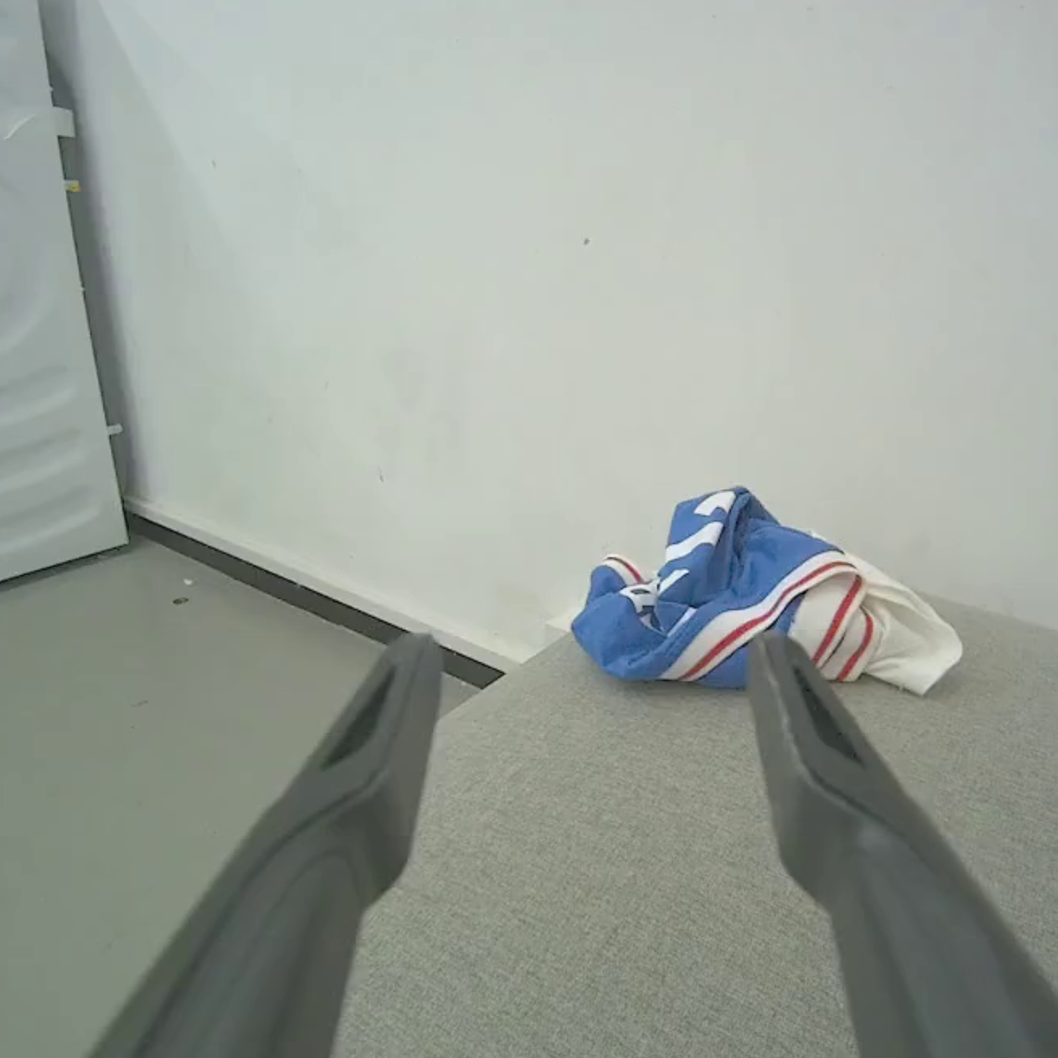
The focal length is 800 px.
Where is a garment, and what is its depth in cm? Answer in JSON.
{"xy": [751, 578], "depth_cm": 44.2}
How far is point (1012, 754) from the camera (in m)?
0.378
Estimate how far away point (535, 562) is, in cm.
100.1
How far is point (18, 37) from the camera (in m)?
1.058
